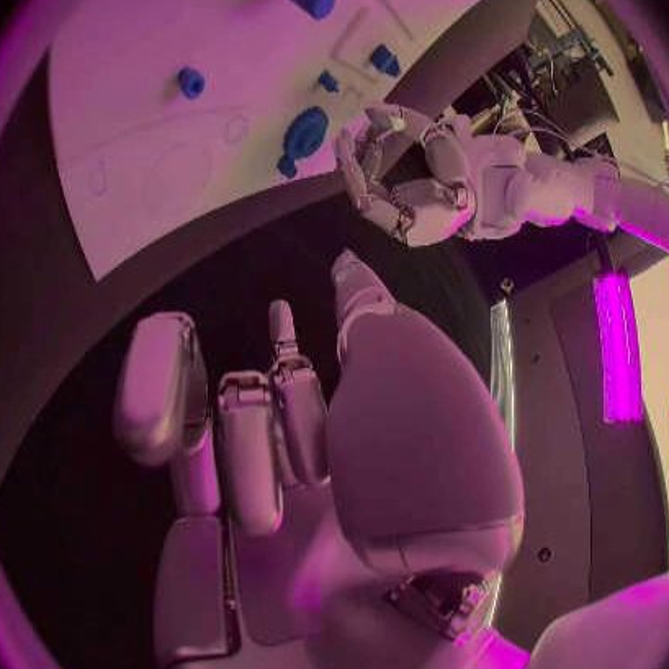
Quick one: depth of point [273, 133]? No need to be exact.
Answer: 19 cm
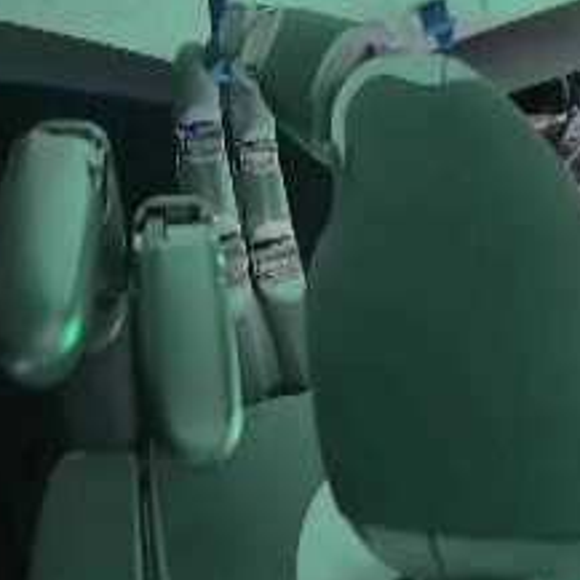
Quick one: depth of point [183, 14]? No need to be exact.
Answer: 19 cm
